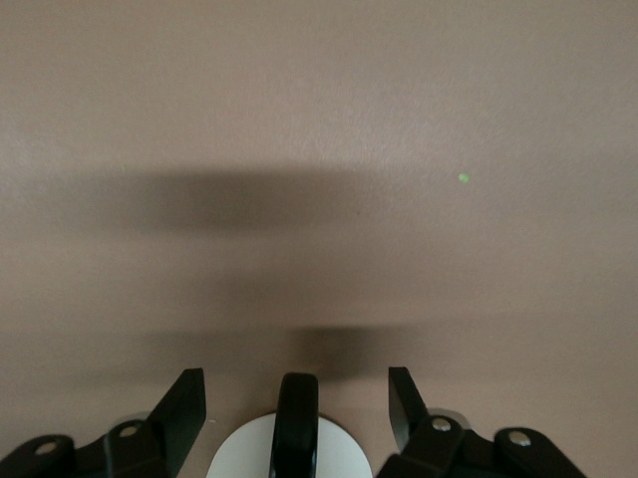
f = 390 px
Input: From where this photo was taken, how far away is the spot at pixel (x=342, y=457)? [m] Number only.
Output: 0.200
Input: How far off is the spot at (x=302, y=431) from whoever took this picture? [m] Number only.
Output: 0.152
Input: Is the spot at (x=29, y=445) farther from the camera than the spot at (x=447, y=39), or is it the other way around?
Output: spot at (x=447, y=39)
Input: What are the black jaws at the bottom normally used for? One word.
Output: Gripping
Input: camera to the spot at (x=325, y=77) distance pls
[m] Number only.
Output: 0.184
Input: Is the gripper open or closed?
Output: It is open
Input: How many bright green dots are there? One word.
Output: One
